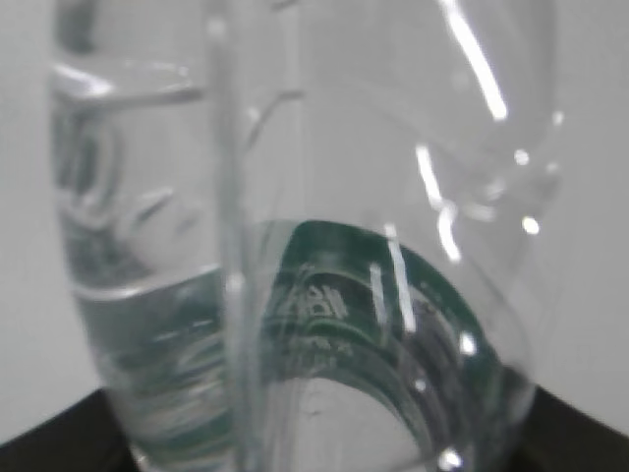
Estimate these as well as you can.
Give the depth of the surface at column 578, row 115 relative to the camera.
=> 13.5 inches
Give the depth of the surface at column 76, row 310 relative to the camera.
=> 14.2 inches
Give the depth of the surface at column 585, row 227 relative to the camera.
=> 13.0 inches
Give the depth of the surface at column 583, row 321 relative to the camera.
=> 12.7 inches
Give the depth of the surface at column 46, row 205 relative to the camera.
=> 12.7 inches
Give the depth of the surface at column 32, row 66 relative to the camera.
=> 12.1 inches
